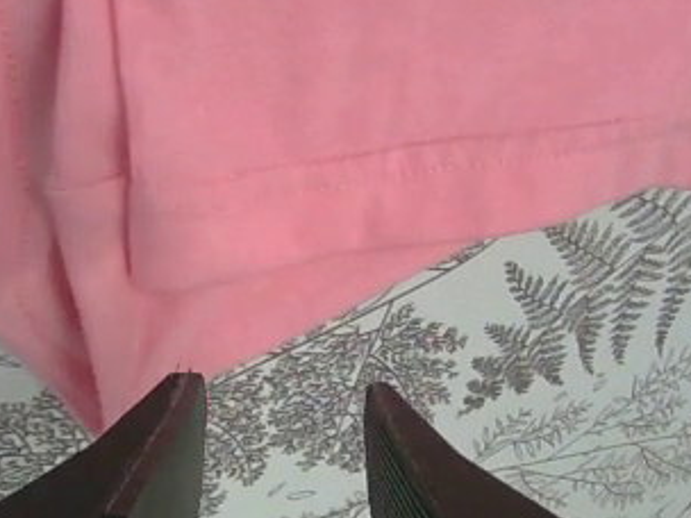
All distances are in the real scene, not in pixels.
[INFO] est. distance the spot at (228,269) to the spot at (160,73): 0.045m
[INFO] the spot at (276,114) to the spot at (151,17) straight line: 0.033m
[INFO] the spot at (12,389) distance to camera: 0.199m
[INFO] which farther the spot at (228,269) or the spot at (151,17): The spot at (228,269)
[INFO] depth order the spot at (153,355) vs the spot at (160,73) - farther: The spot at (153,355)
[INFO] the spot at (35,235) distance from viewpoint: 0.174m
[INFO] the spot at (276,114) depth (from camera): 0.182m
